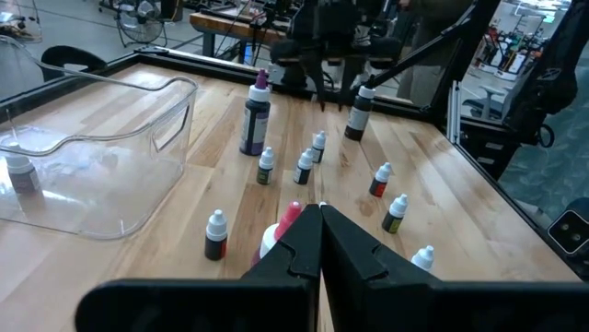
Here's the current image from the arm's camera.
**Question:** Suppose a robot must pull the small bottle at (393, 218), not push it, so it ends up further off-centre in the image. Which side of the small bottle at (393, 218) should the gripper hold, left or right?
A) left B) right
**Answer:** B) right

**Question:** Drawing a vertical line through the purple bottle at (256, 113), how many of the white cap at (424, 256) and the purple bottle at (256, 113) lie strictly to its right in the picture: none or one?
A) none B) one
**Answer:** B) one

**Question:** Measuring each object's horizontal distance from the right edge of the image, which is closer, the purple bottle at (256, 113) or the small bottle at (393, 218)?
A) the small bottle B) the purple bottle
**Answer:** A) the small bottle

**Question:** Would it be incorrect to say the purple bottle at (256, 113) sits farther from the lens than the white cap at (424, 256)?
A) yes B) no
**Answer:** B) no

**Question:** Suppose a cable pulls the white cap at (424, 256) and the purple bottle at (256, 113) toward the lens at the same speed. Does the white cap at (424, 256) arrive first?
A) yes B) no
**Answer:** A) yes

